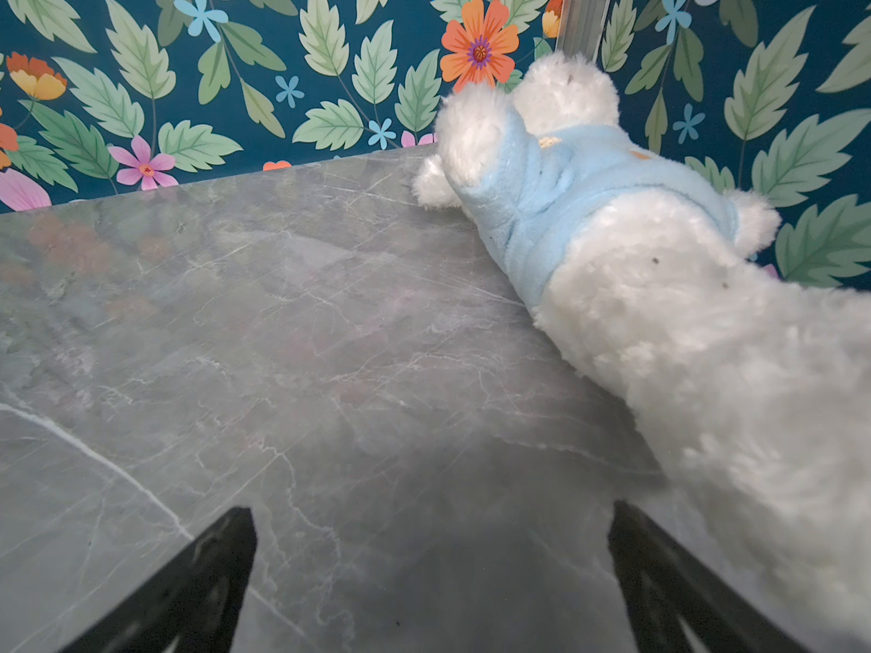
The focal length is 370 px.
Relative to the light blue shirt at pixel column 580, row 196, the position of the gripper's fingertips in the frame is lower.
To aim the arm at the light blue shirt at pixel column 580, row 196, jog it 63 mm right and 63 mm up.
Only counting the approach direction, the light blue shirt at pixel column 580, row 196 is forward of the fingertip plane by 91 mm.
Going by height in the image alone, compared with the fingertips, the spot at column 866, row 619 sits lower.
